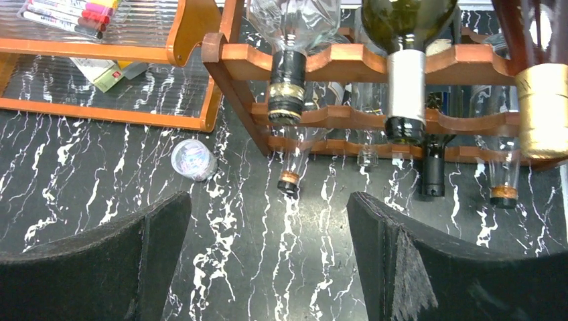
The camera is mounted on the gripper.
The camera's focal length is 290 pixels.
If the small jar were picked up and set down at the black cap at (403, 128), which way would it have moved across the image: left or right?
right

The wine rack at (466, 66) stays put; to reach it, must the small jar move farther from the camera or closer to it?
closer

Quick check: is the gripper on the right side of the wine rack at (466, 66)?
nope

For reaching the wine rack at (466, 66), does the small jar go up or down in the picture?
up

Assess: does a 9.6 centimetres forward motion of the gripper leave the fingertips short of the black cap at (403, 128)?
nope

